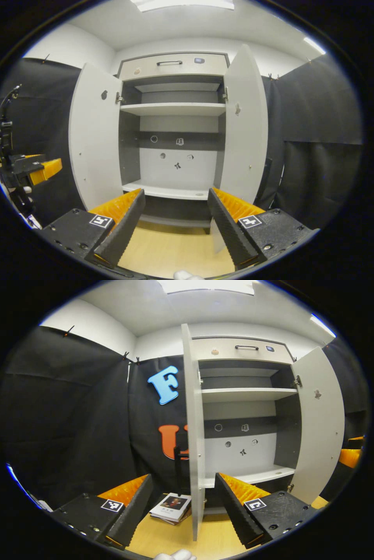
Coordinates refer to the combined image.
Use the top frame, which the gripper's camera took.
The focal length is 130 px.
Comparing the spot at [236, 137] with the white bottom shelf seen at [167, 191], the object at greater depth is the white bottom shelf seen at [167, 191].
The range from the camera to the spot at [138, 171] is 68.3 cm.
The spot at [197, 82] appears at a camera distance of 50.0 cm.
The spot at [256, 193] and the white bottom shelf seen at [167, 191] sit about 44.4 cm from each other.
